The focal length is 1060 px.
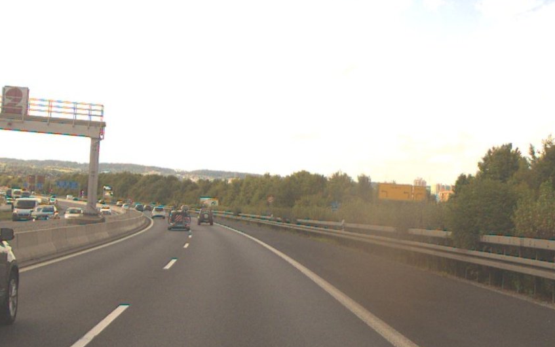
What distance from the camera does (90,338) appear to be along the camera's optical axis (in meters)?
12.9

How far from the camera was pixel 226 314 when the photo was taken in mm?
16469

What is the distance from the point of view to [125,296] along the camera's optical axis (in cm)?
1979

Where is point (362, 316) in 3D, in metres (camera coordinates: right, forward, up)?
(1.30, 16.14, -2.09)

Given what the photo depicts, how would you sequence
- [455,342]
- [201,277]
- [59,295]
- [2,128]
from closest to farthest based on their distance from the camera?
[455,342], [59,295], [201,277], [2,128]

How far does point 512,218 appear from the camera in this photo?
24543 millimetres

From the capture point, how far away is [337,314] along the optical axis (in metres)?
16.6

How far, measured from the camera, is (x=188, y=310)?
666 inches

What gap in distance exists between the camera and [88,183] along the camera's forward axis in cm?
6346

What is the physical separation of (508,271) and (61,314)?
13167 mm

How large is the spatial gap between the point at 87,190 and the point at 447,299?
152 feet

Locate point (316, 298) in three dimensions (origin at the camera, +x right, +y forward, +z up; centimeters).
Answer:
(72, 1951, -220)

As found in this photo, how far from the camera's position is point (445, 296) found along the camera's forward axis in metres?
20.7

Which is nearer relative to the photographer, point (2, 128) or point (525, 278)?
point (525, 278)

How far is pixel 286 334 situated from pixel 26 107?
53199 millimetres

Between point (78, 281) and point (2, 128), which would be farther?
point (2, 128)

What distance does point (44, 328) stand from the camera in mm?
14118

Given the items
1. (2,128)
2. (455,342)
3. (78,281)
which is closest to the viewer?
(455,342)

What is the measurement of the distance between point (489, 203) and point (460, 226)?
43.8 inches

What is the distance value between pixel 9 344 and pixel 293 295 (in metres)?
8.66

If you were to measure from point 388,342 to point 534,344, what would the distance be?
177 cm

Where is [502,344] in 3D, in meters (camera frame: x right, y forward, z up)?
(2.79, 13.08, -2.02)
